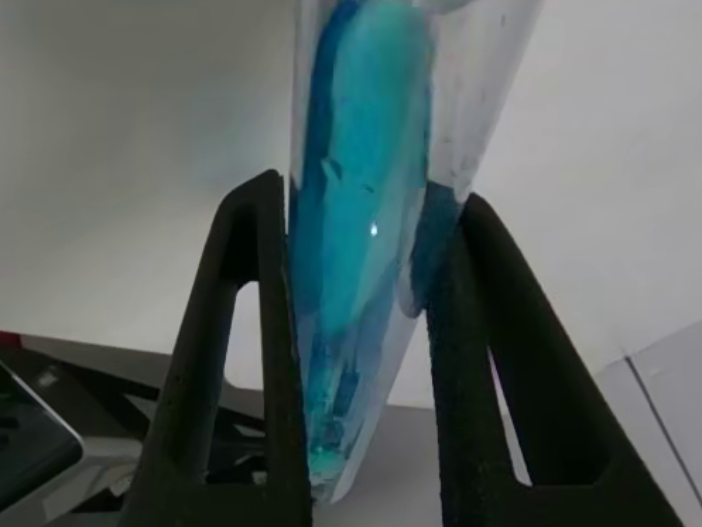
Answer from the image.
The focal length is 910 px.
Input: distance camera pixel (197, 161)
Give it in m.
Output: 0.290
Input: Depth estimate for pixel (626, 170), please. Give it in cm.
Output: 42.2
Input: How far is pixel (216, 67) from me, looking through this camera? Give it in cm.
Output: 25.2
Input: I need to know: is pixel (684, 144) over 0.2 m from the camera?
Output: yes
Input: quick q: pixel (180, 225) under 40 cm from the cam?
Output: yes
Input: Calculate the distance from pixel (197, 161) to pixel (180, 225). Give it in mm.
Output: 38
